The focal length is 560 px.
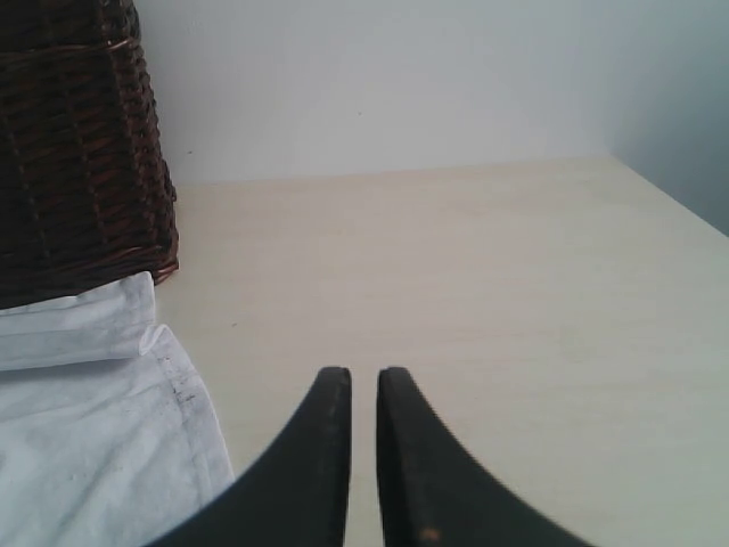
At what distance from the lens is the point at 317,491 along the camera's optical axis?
0.237ft

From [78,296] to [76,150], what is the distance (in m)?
0.131

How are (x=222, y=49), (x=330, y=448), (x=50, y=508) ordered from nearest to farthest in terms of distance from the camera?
(x=330, y=448) → (x=50, y=508) → (x=222, y=49)

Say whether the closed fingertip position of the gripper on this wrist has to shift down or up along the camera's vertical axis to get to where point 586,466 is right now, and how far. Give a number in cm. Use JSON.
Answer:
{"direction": "down", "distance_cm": 9.7}

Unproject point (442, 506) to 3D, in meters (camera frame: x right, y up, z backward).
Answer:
(0.010, -0.031, -0.069)

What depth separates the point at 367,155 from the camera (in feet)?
2.354

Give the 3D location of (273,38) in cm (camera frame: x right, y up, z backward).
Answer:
(-9.9, 23.7, -62.7)

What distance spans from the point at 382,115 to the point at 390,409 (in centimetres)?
62.6

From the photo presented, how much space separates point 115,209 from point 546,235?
41.4 cm

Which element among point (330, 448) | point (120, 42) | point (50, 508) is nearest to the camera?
point (330, 448)

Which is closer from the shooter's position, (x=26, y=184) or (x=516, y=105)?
(x=26, y=184)

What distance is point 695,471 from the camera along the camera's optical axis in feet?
1.101

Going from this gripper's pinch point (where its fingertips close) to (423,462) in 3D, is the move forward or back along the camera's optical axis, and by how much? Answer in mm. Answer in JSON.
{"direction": "back", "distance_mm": 40}

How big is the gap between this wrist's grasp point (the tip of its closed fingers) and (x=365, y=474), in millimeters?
239

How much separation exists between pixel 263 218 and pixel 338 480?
56.0 centimetres

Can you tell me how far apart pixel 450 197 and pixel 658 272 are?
238 millimetres

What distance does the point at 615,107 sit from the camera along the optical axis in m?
0.717

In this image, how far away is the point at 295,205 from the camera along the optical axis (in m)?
0.656

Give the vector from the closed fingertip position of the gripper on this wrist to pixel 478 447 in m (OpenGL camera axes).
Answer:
(0.073, -0.091, -0.233)

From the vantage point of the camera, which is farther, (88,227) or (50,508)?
(88,227)

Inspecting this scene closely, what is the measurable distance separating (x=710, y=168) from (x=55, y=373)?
2.692 ft

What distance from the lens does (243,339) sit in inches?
17.60

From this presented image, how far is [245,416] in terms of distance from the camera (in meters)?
0.376

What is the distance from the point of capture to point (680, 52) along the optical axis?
2.249ft

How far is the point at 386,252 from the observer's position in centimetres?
56.1

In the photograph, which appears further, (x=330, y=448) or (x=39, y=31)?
(x=39, y=31)

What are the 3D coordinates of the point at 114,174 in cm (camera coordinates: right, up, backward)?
(-20.4, 6.3, -46.5)
